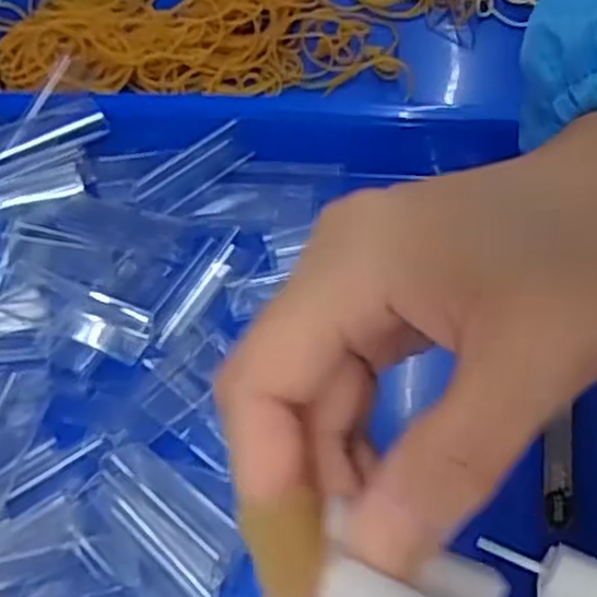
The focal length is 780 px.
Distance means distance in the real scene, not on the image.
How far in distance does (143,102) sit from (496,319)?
24.5 cm

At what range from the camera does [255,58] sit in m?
0.392

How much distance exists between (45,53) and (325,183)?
155 millimetres

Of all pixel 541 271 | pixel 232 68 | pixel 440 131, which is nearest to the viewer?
pixel 541 271

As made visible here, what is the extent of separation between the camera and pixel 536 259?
0.165 metres

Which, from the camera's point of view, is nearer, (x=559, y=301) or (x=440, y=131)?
(x=559, y=301)

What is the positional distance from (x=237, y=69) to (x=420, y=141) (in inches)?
4.17

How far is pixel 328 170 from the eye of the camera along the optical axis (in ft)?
1.165

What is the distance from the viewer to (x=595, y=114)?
0.196 metres

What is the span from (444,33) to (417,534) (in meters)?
0.308

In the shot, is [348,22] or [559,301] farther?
[348,22]

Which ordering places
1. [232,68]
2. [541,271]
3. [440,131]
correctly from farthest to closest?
[232,68] > [440,131] > [541,271]

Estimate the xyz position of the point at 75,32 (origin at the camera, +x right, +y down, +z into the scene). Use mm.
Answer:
(-111, -135, 395)

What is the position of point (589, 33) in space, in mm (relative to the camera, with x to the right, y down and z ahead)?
(78, -71, 197)

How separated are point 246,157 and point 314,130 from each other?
3.3 cm

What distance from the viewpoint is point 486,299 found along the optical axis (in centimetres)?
16.5

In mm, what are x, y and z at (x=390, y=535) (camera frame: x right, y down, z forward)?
(20, 49, 166)

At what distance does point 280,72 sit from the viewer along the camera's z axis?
1.284 ft

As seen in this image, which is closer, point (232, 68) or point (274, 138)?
point (274, 138)

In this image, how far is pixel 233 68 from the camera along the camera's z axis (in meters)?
0.388

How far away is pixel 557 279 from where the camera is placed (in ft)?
0.541

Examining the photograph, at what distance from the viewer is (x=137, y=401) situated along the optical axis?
31.1 centimetres

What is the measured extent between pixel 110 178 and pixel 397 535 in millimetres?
235
